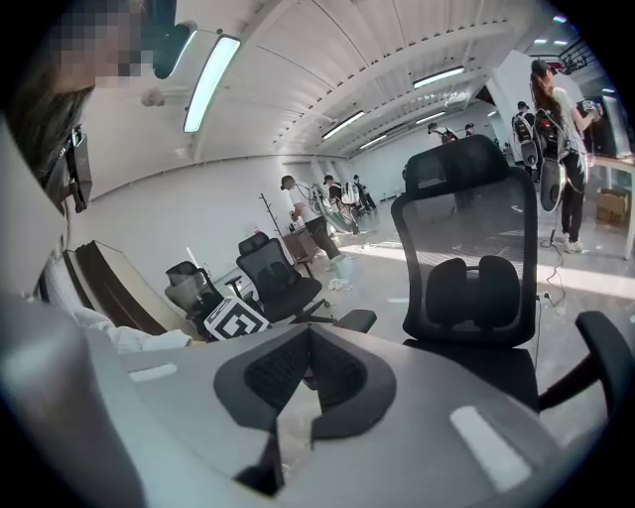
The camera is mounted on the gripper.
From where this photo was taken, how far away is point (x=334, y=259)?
About 2.18 metres

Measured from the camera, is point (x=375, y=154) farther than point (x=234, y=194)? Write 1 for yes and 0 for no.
1

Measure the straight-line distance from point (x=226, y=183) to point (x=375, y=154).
About 5.00 metres

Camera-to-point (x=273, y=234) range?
About 3.11 metres

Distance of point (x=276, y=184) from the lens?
About 3.46 metres

